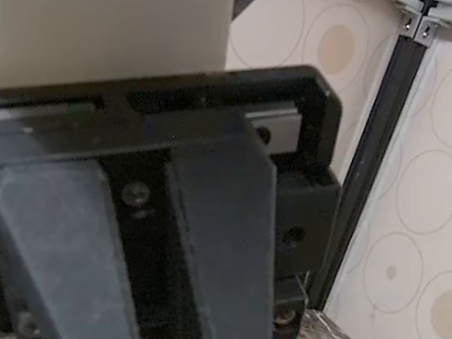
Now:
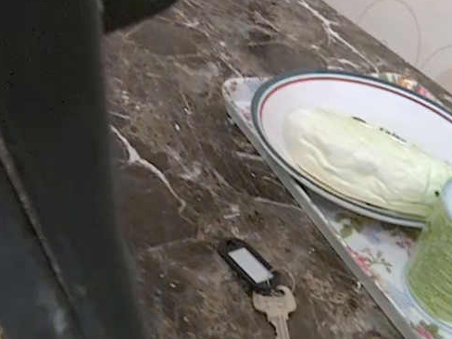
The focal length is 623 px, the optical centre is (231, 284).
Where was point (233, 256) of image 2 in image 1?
out of view
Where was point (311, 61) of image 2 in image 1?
out of view
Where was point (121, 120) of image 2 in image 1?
out of view
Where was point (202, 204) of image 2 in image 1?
out of view
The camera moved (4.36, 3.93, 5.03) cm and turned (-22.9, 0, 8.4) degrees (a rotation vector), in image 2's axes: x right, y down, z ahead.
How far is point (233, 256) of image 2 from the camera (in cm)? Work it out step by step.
Match in image 1: out of view, so can't triangulate
Depth by eye ≈ 38.4 cm
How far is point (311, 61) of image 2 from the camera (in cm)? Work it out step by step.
Match in image 1: out of view, so can't triangulate
Depth by eye ≈ 62.2 cm
